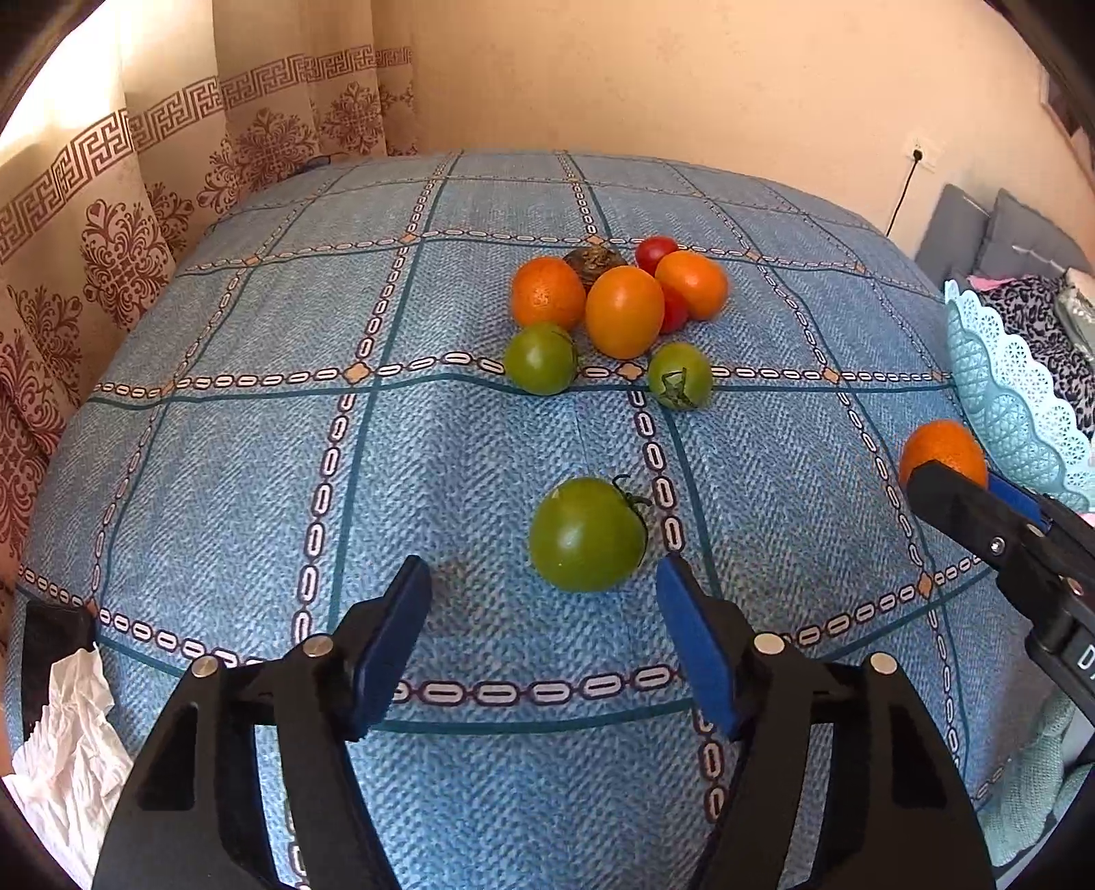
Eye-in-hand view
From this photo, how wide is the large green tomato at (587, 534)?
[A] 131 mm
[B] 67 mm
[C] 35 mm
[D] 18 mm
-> C
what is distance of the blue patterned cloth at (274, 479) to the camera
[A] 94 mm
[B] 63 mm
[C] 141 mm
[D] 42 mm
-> C
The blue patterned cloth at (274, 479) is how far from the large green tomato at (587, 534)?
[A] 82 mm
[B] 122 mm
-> B
